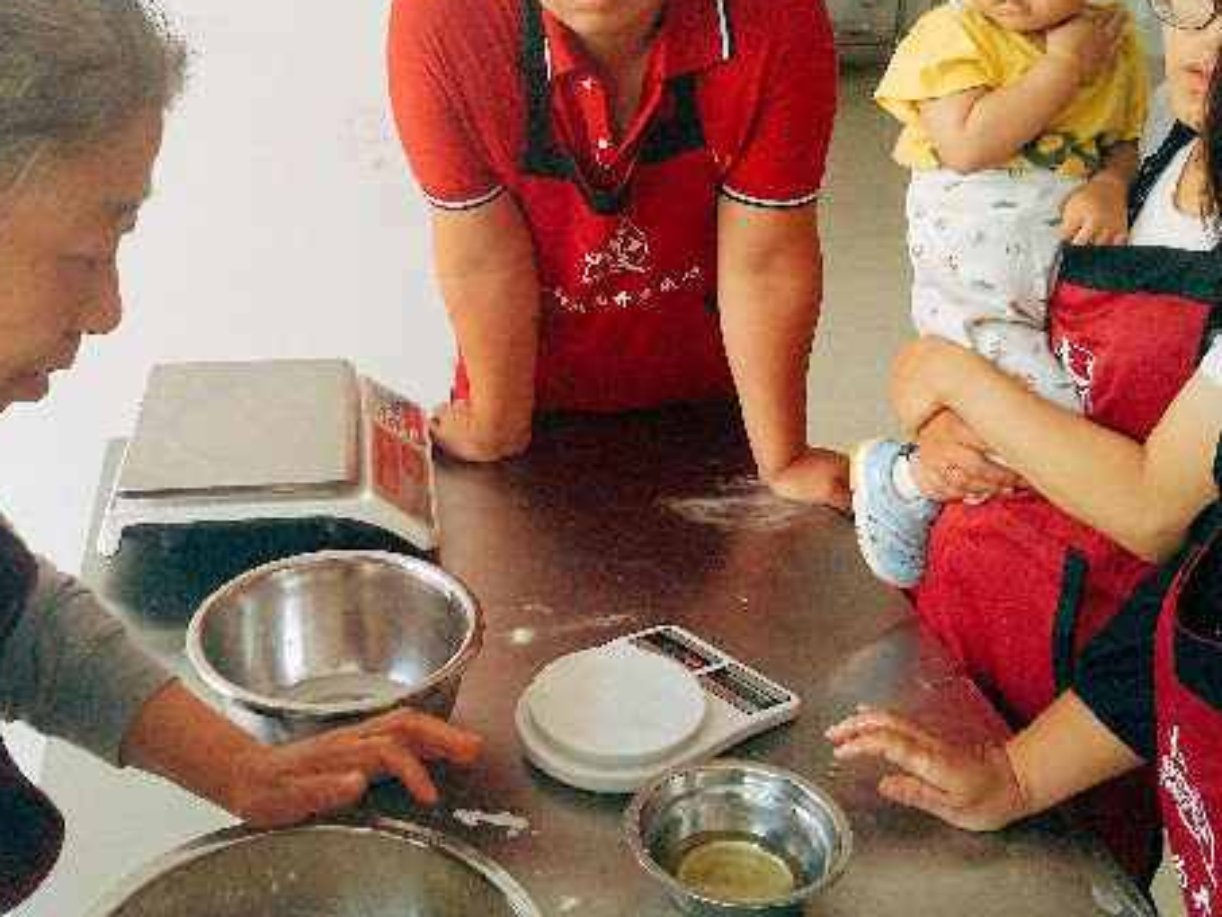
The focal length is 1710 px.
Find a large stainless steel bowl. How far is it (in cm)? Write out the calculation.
Pixel: (333, 640)
Edges: (187, 656), (481, 624)
Apparent span = √((481 - 187)² + (656 - 624)²) = 296 px
Physical span ≈ 22.7 cm
Distance = focal length × physical span / apparent span = 1710 × 22.7 / 296 = 131.1 cm
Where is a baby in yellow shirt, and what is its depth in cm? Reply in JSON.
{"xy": [1012, 114], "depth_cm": 157.4}
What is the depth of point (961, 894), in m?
1.079
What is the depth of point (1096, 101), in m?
1.617
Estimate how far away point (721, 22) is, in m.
1.601
